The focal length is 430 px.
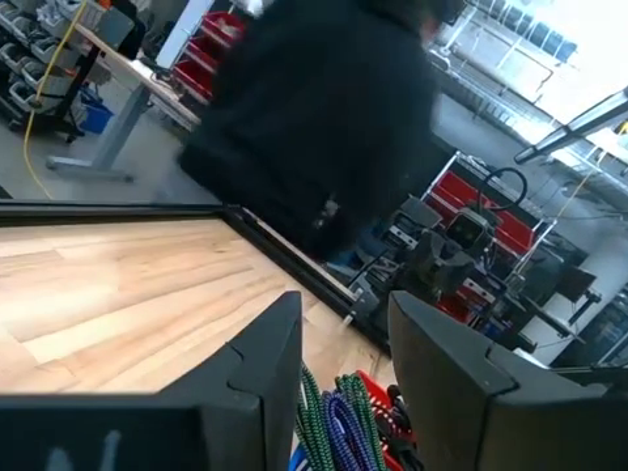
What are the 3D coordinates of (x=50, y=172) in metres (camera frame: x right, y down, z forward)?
(-1.593, -0.382, 2.524)

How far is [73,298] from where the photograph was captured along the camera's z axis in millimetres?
371

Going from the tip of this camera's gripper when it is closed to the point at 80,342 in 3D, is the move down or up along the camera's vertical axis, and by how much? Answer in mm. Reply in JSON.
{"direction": "down", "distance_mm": 66}

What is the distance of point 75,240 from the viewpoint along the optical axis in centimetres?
44.9

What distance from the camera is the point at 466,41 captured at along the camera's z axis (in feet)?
14.251

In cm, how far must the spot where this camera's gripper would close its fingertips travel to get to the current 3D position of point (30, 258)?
38.1

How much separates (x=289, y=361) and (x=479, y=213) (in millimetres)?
611

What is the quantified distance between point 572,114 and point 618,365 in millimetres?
4294

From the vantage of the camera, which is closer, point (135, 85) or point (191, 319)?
point (191, 319)

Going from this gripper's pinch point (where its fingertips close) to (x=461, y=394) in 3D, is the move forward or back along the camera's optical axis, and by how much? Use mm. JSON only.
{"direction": "back", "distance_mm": 42}

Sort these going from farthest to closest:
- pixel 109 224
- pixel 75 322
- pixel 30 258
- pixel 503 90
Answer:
pixel 503 90, pixel 109 224, pixel 30 258, pixel 75 322

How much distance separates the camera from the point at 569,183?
424.3 centimetres

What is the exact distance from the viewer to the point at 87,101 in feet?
10.507

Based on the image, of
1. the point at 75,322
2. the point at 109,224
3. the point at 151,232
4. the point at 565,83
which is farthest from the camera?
the point at 565,83

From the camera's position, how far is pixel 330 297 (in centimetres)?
78.1

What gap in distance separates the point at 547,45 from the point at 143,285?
4609mm

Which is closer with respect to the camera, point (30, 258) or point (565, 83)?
point (30, 258)

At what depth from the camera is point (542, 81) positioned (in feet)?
13.684

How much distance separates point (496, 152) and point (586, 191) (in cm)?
94.2

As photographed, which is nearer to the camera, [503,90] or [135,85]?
[135,85]

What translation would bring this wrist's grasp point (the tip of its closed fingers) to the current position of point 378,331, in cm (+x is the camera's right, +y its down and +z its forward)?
(10.7, 15.3, 65.1)

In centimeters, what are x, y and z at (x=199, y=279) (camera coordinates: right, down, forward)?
(-15.0, 5.8, 55.3)

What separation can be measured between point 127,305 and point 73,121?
320.3 cm

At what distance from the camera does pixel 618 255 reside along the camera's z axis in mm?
4106

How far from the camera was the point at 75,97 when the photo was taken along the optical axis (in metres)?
2.927

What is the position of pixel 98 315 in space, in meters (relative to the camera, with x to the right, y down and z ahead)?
(-0.192, 0.072, 0.373)

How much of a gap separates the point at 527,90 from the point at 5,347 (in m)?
4.807
